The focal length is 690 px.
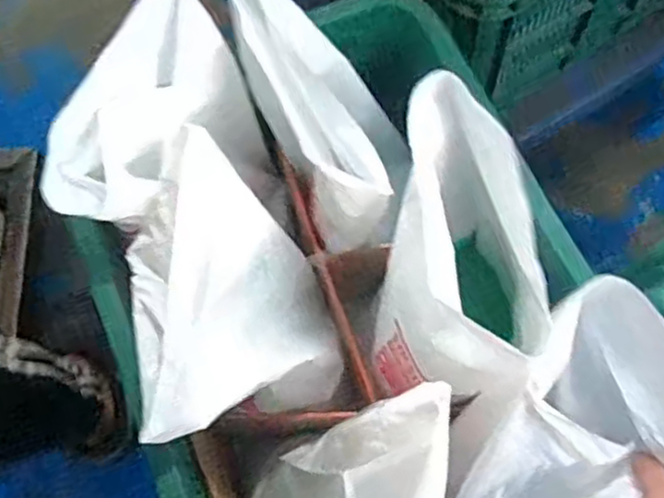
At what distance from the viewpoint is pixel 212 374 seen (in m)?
0.508

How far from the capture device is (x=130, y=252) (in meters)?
0.540

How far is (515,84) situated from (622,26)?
0.687 feet

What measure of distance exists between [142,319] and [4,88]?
3.312 feet

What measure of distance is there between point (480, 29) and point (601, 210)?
59.2cm

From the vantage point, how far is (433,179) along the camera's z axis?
19.87 inches

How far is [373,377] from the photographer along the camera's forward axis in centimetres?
64.6

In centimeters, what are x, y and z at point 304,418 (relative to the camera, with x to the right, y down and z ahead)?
(-2.5, 15.7, 64.4)

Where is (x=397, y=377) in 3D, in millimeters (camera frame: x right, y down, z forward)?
(59, 115, 619)

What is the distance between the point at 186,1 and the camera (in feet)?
1.824

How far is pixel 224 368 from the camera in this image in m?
0.520

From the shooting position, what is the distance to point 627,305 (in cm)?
48.9

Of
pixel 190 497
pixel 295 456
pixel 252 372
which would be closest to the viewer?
pixel 190 497

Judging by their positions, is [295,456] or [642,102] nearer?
[295,456]

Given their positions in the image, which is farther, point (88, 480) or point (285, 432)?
point (88, 480)

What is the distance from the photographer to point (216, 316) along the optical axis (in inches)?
20.61

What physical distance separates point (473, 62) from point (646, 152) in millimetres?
571

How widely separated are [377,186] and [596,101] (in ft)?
2.741

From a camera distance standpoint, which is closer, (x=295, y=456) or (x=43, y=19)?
(x=295, y=456)

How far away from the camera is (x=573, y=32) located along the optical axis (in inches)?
36.54

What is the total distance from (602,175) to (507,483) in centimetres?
86.5

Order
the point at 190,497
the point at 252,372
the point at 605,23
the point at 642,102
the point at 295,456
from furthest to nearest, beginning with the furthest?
the point at 642,102 > the point at 605,23 > the point at 295,456 > the point at 252,372 > the point at 190,497

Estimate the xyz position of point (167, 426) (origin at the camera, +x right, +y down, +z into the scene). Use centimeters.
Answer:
(-11.1, 12.0, 46.8)
